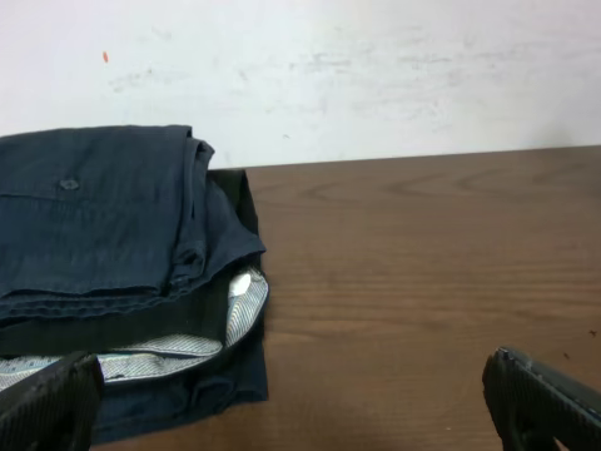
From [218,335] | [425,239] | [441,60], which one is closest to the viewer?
[218,335]

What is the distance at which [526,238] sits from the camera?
424 mm

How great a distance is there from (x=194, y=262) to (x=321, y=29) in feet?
1.212

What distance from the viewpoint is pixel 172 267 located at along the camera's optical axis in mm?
281

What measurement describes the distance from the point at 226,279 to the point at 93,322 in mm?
90

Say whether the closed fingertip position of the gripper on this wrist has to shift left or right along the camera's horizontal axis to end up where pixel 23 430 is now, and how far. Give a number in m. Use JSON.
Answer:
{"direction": "left", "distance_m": 0.045}

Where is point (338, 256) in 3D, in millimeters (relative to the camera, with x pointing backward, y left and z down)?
(-409, -38, 31)

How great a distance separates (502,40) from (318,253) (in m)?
0.389

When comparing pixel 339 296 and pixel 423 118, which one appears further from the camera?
pixel 423 118

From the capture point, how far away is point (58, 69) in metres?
0.513

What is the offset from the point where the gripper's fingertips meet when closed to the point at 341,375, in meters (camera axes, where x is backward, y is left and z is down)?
(-0.193, -0.031, 0.072)

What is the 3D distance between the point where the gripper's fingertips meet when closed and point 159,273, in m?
0.197

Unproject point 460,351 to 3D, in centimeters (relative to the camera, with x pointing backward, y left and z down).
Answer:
(-30.2, -11.8, 9.3)

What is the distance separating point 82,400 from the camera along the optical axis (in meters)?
0.086

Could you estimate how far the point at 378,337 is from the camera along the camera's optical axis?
1.039ft

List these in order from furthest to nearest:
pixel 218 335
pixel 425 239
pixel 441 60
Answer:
pixel 441 60, pixel 425 239, pixel 218 335

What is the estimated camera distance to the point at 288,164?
607mm

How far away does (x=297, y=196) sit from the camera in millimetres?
522

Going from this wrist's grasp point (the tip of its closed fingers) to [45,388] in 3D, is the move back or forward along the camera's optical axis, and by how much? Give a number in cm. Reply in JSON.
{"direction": "back", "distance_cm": 2.2}

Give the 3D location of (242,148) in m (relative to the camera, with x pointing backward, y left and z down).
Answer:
(-0.588, 0.084, -0.111)

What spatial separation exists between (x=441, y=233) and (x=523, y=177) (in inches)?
7.72

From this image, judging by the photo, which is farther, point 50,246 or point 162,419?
point 50,246

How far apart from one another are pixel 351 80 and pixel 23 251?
43.3cm

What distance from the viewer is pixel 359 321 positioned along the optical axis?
1.088 ft

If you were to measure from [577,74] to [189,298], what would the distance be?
605 mm

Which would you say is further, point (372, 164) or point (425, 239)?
point (372, 164)

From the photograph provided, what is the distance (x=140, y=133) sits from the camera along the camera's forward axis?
377 millimetres
